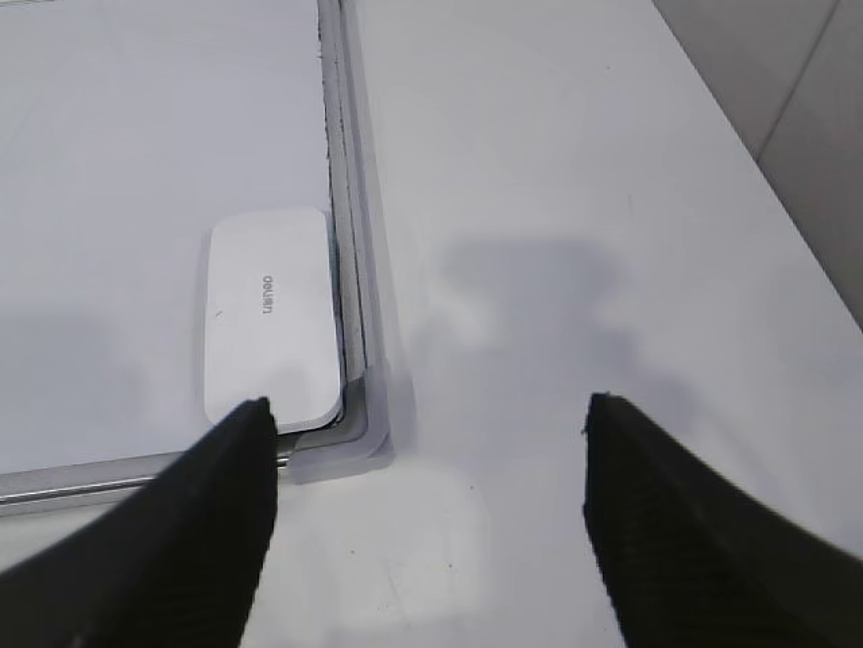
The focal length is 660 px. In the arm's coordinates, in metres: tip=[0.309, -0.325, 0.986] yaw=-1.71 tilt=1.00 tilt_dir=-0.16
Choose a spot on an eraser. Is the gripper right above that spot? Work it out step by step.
Eraser: pixel (271, 317)
Spot straight below the gripper: (408, 605)
Offset right in the picture ≈ -0.066 m
Offset up in the picture ≈ 0.123 m
Picture right, in the arm's axes = (cos(yaw), sin(yaw)) = (cos(-1.71), sin(-1.71)) = (-0.139, -0.990)
Picture up, in the arm's axes = (-sin(yaw), cos(yaw)) = (0.990, -0.139)
Move = offset right × picture right + offset up × picture up = -0.066 × (-0.139, -0.990) + 0.123 × (0.990, -0.139) = (0.131, 0.048) m
Goal = tip + move = (0.309, -0.325) + (0.131, 0.048) = (0.440, -0.277) m
Distance to move = √(0.131² + 0.048²) = 0.140 m
Lined up (within 0.02 m)? 0.140 ≥ 0.02, so no
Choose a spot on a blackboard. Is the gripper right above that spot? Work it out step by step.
Blackboard: pixel (123, 150)
Spot straight below the gripper: (408, 605)
Offset right in the picture ≈ -0.186 m
Offset up in the picture ≈ 0.279 m
Picture right, in the arm's axes = (cos(yaw), sin(yaw)) = (cos(-1.71), sin(-1.71)) = (-0.139, -0.990)
Picture up, in the arm's axes = (-sin(yaw), cos(yaw)) = (0.990, -0.139)
Move = offset right × picture right + offset up × picture up = -0.186 × (-0.139, -0.990) + 0.279 × (0.990, -0.139) = (0.302, 0.145) m
Goal = tip + move = (0.309, -0.325) + (0.302, 0.145) = (0.611, -0.180) m
Distance to move = √(0.302² + 0.145²) = 0.335 m
Lined up (within 0.02 m)? 0.335 ≥ 0.02, so no
